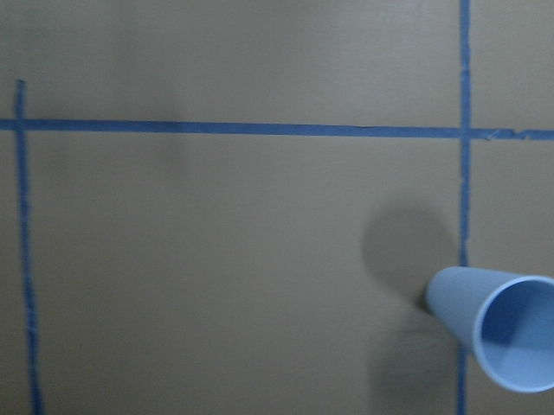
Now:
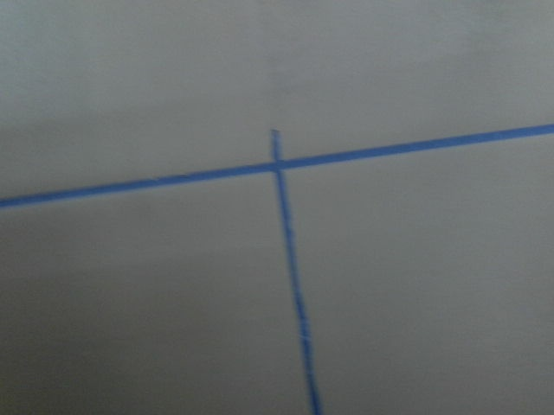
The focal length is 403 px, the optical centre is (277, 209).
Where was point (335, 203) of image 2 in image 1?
[84, 179]
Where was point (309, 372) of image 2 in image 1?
[31, 366]
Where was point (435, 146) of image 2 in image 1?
[211, 129]
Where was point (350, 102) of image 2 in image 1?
[117, 61]
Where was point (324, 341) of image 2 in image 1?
[52, 335]
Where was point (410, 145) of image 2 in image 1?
[182, 124]
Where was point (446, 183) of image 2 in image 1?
[216, 174]
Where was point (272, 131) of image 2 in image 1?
[18, 82]
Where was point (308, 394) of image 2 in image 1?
[28, 391]
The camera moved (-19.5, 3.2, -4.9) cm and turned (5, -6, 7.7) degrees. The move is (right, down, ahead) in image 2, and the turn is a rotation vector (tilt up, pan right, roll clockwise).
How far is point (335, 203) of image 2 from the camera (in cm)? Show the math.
Same point in image 1: (84, 179)
Lens distortion: small
Corrected for the turn = (84, 179) rotated by (-5, 6, -7.7) degrees = (134, 237)
Disparity in x = 134 - 335 = -201 px
Pixels from centre = 134 - 277 = -143 px
Depth = (focal length * move right - pixels from centre * move ahead) / disparity = (403 * (-19.5) - (-143) * (-4.9)) / (-201) = (-7858.5 - 700.7) / (-201) = -8559.2 / (-201) = 42.6 cm
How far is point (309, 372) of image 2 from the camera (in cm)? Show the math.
Same point in image 1: (31, 366)
Lens distortion: small
Corrected for the turn = (31, 366) rotated by (-5, 6, -7.7) degrees = (102, 427)
Disparity in x = 102 - 309 = -207 px
Pixels from centre = 102 - 277 = -175 px
Depth = (focal length * move right - pixels from centre * move ahead) / disparity = (403 * (-19.5) - (-175) * (-4.9)) / (-207) = (-7858.5 - 857.5) / (-207) = -8716 / (-207) = 42.1 cm
